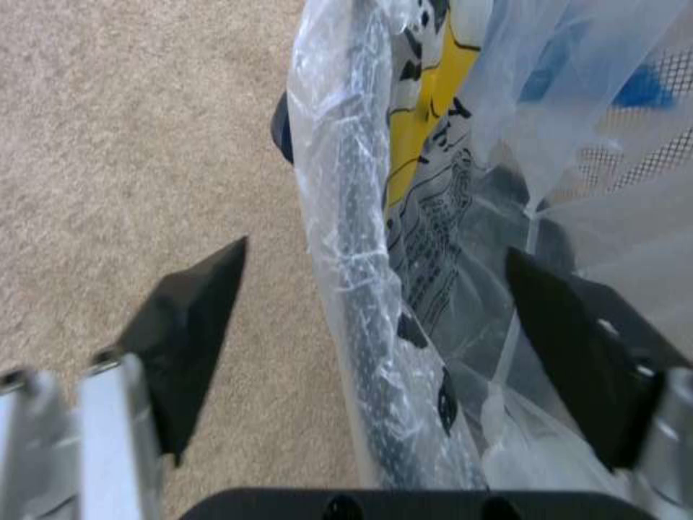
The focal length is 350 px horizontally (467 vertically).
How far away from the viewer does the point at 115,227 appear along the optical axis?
0.32 meters

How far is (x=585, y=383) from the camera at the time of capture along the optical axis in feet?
0.29

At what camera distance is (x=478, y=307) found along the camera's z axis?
306mm

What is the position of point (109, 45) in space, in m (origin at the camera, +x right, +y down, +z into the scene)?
(-0.232, -0.159, 0.340)

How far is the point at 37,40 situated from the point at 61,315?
206 millimetres

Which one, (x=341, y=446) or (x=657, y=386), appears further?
(x=341, y=446)

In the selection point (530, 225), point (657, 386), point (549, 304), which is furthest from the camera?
point (530, 225)

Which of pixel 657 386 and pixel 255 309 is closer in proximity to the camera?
pixel 657 386

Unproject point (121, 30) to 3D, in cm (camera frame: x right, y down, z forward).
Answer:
(-22.2, -17.1, 34.2)

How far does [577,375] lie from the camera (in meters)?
0.09

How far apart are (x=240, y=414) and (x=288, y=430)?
43 mm

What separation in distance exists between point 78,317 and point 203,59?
21.2 cm

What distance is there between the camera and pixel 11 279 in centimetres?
31.1

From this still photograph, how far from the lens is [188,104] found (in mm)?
334

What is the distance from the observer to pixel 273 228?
0.32m

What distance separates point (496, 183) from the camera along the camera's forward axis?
0.31 metres

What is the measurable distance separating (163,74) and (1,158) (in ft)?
0.52

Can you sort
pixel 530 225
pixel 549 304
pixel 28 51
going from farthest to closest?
pixel 28 51, pixel 530 225, pixel 549 304

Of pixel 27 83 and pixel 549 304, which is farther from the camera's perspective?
pixel 27 83

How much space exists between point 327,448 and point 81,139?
31.4 centimetres

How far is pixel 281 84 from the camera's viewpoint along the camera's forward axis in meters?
0.34

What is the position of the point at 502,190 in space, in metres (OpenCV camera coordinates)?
(0.136, -0.047, 0.307)

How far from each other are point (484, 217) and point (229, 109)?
248 millimetres
